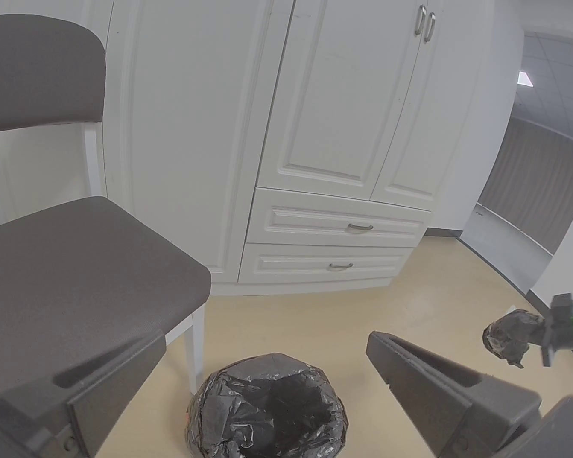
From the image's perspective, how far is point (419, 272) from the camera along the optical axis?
132.4cm

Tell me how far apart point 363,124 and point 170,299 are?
2.079ft

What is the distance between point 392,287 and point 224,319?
878 mm

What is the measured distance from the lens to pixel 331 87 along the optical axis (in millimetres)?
506

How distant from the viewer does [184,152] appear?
1.592 feet

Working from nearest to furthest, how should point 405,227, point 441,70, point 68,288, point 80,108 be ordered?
point 68,288 < point 80,108 < point 441,70 < point 405,227

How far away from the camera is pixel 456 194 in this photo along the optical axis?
69.85 inches

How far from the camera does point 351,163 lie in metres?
0.645

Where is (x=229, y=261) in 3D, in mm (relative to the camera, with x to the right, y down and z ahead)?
(-186, 105, 700)

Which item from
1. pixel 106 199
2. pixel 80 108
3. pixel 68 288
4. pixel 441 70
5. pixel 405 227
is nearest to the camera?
pixel 68 288

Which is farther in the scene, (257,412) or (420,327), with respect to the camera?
(420,327)

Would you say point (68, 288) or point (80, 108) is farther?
point (80, 108)

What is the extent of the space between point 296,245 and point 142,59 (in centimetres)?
67.3

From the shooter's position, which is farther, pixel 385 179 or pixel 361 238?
pixel 361 238

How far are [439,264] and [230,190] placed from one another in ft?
5.389

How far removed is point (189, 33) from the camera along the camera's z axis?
34.6 centimetres

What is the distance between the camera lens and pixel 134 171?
46.4cm

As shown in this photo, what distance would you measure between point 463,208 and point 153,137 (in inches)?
101.38

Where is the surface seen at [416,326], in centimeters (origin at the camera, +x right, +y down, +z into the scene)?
(60.2, 44.2, 89.1)

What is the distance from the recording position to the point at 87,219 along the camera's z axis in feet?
0.964

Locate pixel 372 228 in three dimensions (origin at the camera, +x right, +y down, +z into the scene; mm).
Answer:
(322, -1, 803)

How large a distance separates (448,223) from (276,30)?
230.5 cm

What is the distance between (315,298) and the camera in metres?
0.917
